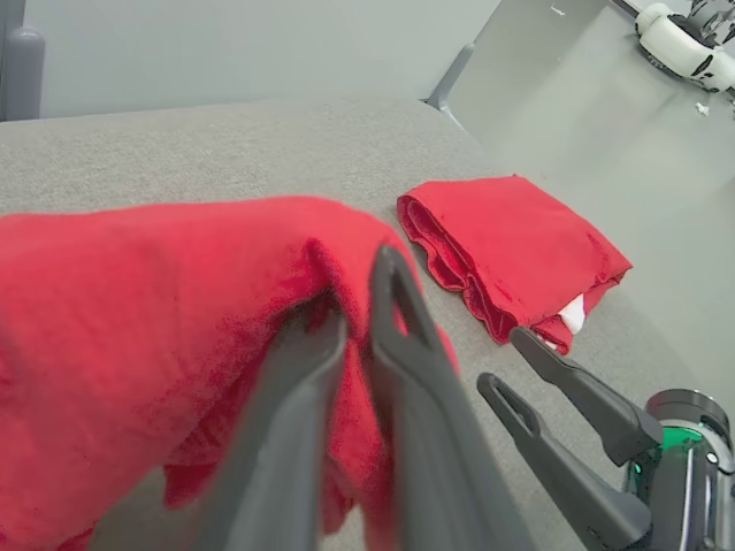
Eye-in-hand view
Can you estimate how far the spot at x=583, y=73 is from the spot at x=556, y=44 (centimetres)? 21.1 centimetres.
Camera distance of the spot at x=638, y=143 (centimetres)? 228.7 centimetres.
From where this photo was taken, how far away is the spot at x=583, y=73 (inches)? 100.3 inches.
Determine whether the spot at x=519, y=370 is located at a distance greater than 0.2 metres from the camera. Yes.
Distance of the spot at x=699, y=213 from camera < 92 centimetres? No.
